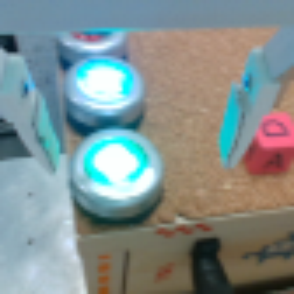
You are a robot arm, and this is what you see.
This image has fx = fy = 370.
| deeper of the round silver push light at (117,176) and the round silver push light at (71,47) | the round silver push light at (71,47) |
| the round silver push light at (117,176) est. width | 2.5 in |
